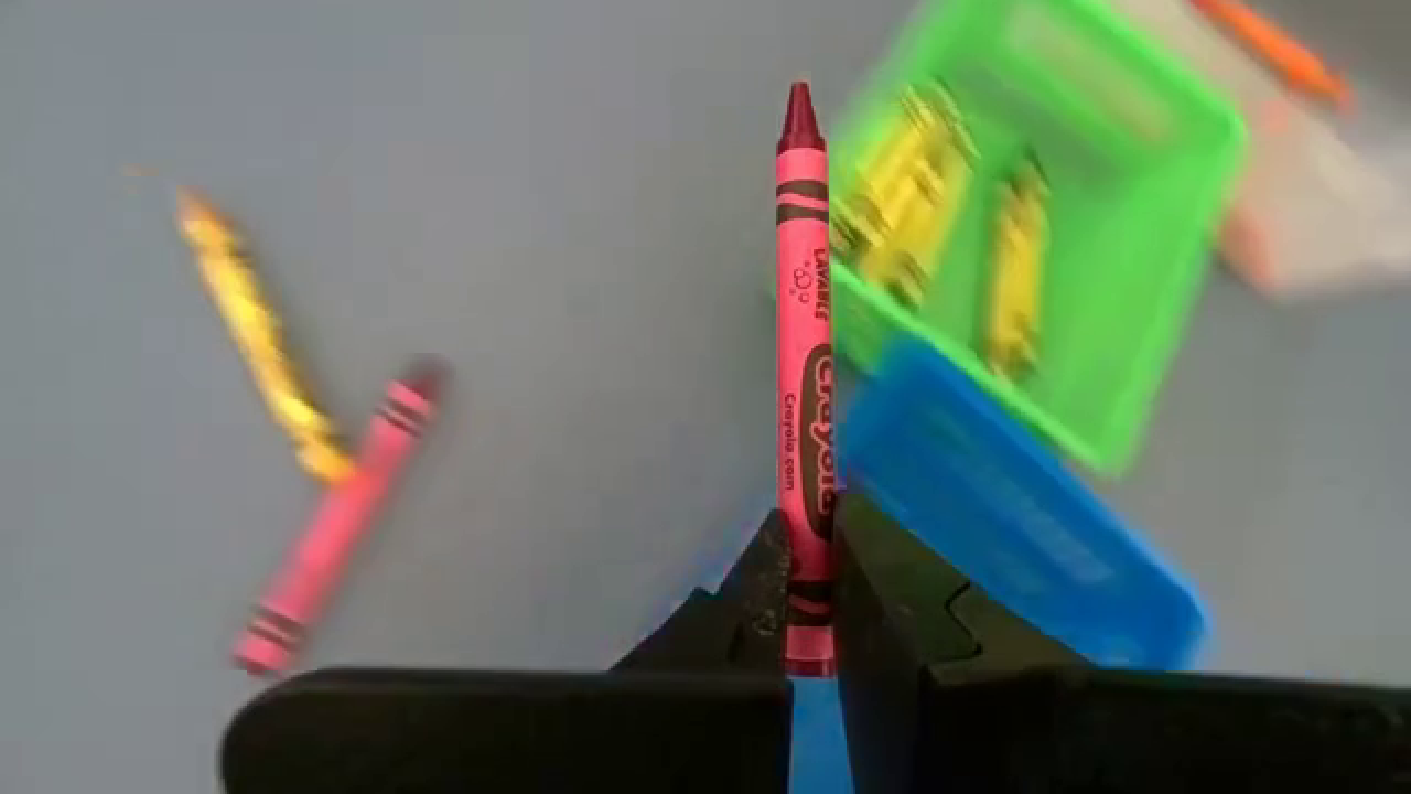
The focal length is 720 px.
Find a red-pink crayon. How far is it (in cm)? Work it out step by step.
Pixel: (292, 605)
Edge pixels: (251, 670), (436, 362)
Span in the image = √((436 − 251)² + (670 − 362)²) = 359 px
Physical span ≈ 9.1 cm
Depth = focal length × physical span ÷ span in the image = 720 × 9.1 ÷ 359 = 18.3 cm
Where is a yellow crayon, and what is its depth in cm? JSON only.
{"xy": [217, 245], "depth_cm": 19.7}
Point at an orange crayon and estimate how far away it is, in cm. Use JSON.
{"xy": [1290, 58], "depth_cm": 32.3}
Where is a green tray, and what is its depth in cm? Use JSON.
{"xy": [1070, 89], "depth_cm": 26.1}
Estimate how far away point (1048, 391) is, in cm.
23.6
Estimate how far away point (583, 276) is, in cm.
22.8
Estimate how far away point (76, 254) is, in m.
0.192
